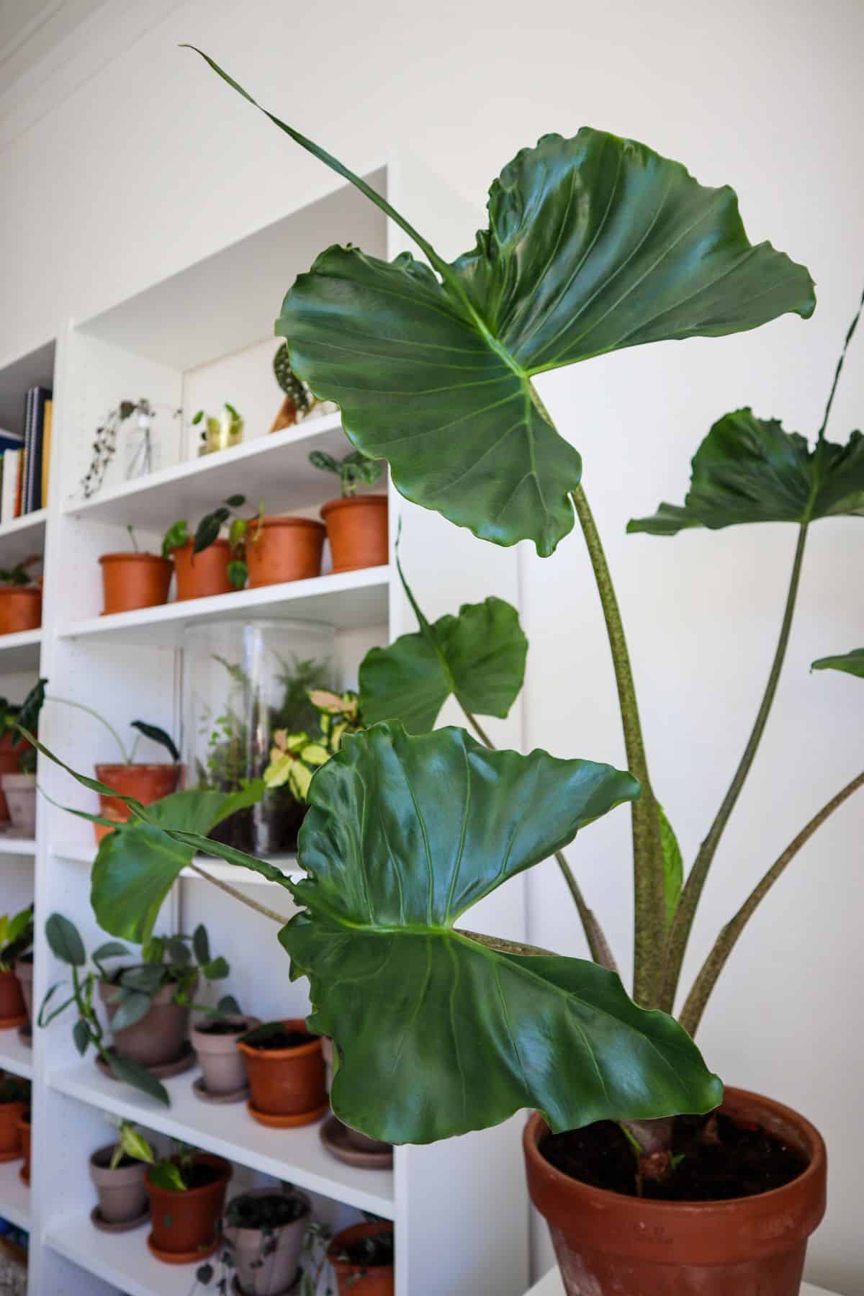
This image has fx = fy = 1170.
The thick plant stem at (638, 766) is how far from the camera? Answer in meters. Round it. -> About 1.0 m.
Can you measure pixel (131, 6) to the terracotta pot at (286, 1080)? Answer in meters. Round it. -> About 1.8 m.
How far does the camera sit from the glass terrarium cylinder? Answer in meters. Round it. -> About 1.5 m.
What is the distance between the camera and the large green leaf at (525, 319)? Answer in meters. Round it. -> About 0.9 m.
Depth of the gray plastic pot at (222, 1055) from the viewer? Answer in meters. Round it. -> About 1.5 m.
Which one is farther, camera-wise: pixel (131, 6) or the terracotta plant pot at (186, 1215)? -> Pixel (131, 6).
